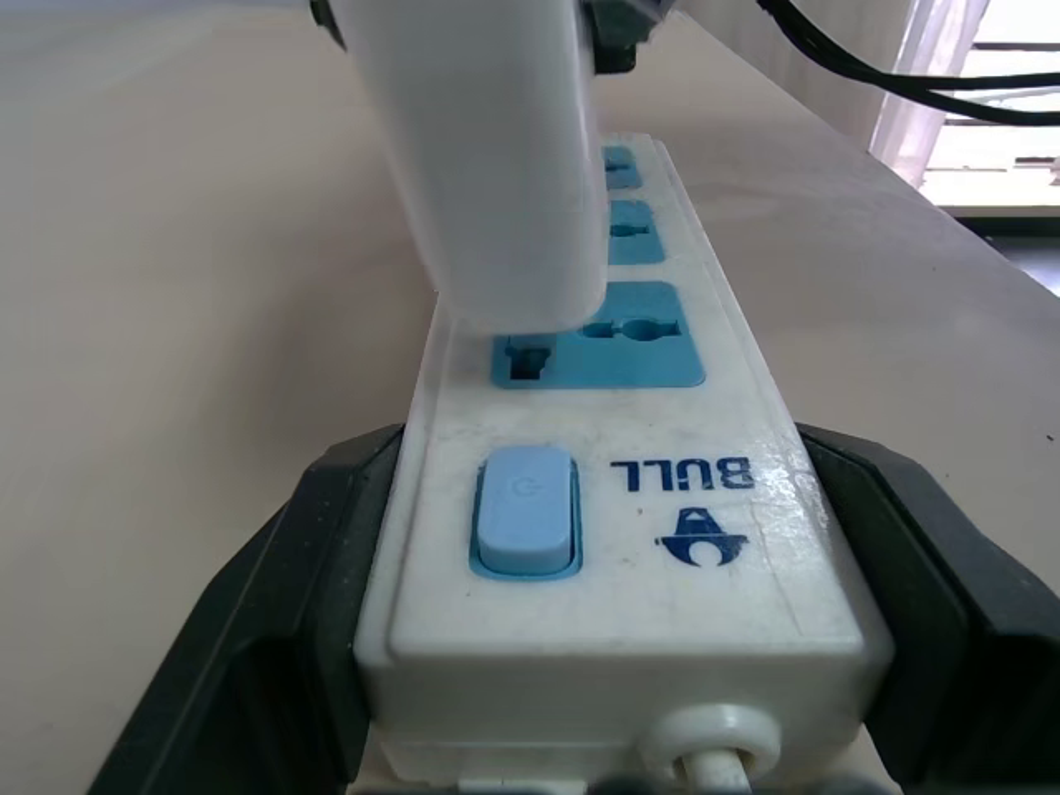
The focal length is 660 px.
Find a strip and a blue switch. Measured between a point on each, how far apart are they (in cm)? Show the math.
Strip: at (663, 549), depth ≈ 7.5 cm
Blue switch: at (527, 505), depth ≈ 7.6 cm
Offset in the image plane ≈ 1.6 cm
Depth offset = 7.6 - 7.5 = 0.1 cm
Straight-line distance = √(offset in the image plane² + depth offset²) = √(1.6² + 0.1²) = 1.6 cm
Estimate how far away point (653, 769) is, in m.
0.07
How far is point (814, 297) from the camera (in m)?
0.19
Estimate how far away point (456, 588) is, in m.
0.07
